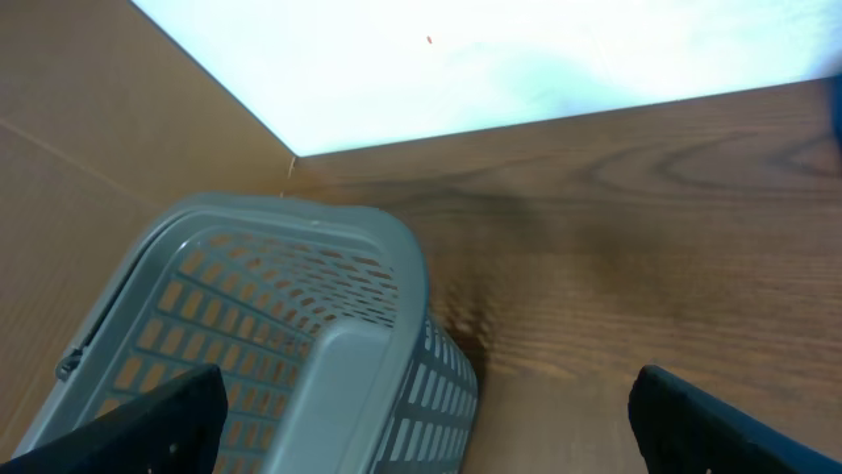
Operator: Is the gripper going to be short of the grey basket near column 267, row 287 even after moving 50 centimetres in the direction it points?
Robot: No
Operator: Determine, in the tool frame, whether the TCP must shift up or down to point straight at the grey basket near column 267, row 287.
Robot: Down
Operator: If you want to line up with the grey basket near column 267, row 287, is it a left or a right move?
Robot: Left
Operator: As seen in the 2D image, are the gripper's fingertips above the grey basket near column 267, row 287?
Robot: No
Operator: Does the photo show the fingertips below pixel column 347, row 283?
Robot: Yes
